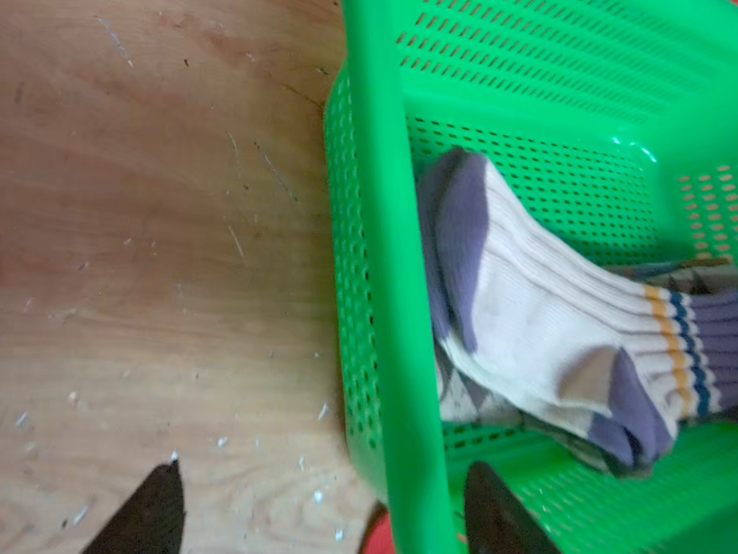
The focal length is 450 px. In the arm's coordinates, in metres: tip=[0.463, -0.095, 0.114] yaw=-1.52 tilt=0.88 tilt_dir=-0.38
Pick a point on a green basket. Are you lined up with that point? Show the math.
Green basket: at (569, 36)
Where the gripper would land if it went straight down: (211, 440)
Error right in the picture: about 0.163 m
Error up in the picture: about 0.185 m
Picture right, in the arm's axes = (cos(yaw), sin(yaw)) = (cos(-1.52), sin(-1.52)) = (0.051, -0.999)
Picture up, in the arm's axes = (-sin(yaw), cos(yaw)) = (0.999, 0.051)
Move = error right * picture right + error up * picture up = 0.163 * (0.051, -0.999) + 0.185 * (0.999, 0.051) = (0.193, -0.153) m
New position = tip + move = (0.463, -0.095) + (0.193, -0.153) = (0.656, -0.248) m
Distance to move = sqrt(0.193^2 + (-0.153)^2) = 0.246 m
Lined up (within 0.02 m)? 0.246 >= 0.02, so no
